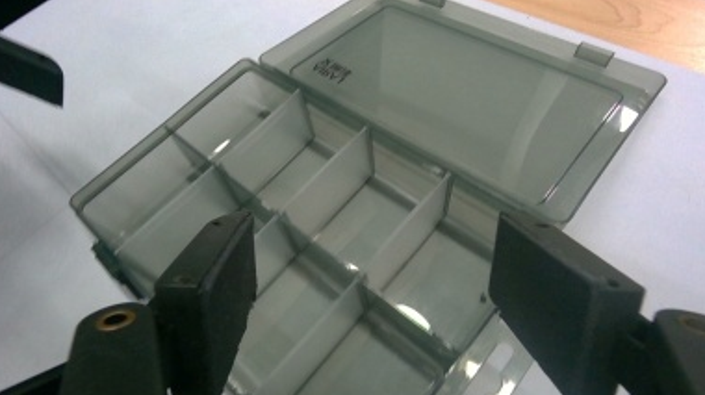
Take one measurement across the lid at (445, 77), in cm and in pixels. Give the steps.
True size ~ 21.2 cm
Opposite edges: (319, 22), (613, 152)
Apparent size = sqrt((613 - 319)**2 + (152 - 22)**2) = 321 px
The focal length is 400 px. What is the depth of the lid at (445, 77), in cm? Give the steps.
Distance = focal length * true size / apparent size = 400 * 21.2 / 321 = 26.4 cm
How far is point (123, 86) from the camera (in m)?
0.31
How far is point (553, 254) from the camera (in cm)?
7.9
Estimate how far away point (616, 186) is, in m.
0.21
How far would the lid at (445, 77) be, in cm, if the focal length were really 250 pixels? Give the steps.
Distance = focal length * true size / apparent size = 250 * 21.2 / 321 = 16.5 cm
